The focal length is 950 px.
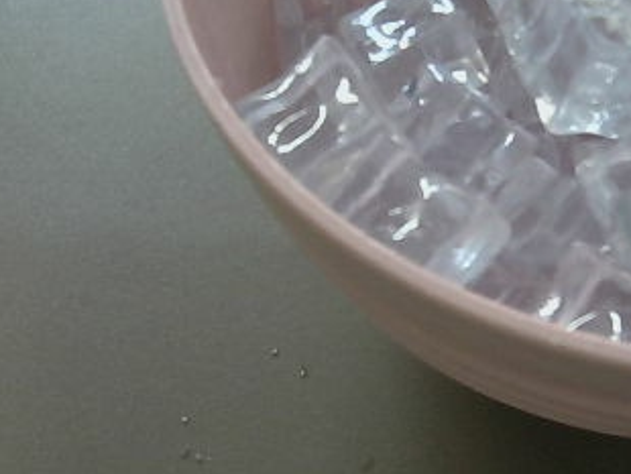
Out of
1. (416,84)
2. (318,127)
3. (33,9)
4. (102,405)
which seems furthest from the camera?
(33,9)

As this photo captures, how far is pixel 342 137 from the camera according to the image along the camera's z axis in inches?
6.83

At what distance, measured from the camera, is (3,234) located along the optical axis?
0.266m

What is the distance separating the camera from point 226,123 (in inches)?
6.01

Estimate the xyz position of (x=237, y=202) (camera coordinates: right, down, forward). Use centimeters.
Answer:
(-2.1, -1.0, 26.5)

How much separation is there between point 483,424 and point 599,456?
2.8 cm

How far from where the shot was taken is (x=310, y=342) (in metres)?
0.240

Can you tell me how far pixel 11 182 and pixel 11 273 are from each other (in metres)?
0.030

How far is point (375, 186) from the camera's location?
0.170 meters

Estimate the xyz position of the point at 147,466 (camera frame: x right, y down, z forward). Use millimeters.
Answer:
(-39, 53, 227)

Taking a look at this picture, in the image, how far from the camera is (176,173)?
272 millimetres

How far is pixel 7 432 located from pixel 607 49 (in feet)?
0.537

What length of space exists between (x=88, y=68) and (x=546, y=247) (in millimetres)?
176

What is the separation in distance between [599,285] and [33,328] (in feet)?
0.495

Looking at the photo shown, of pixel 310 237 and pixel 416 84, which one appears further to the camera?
pixel 416 84

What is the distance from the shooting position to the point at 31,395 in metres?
0.240

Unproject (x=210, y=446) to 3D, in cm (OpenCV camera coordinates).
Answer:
(-2.4, 4.9, 22.8)

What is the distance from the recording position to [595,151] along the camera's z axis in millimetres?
183

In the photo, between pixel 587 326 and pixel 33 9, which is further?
pixel 33 9

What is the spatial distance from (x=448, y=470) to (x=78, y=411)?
0.295 ft

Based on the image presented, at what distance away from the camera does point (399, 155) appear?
0.562 feet

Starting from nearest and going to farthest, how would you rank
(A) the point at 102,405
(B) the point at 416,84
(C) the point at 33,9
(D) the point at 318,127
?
(D) the point at 318,127 → (B) the point at 416,84 → (A) the point at 102,405 → (C) the point at 33,9
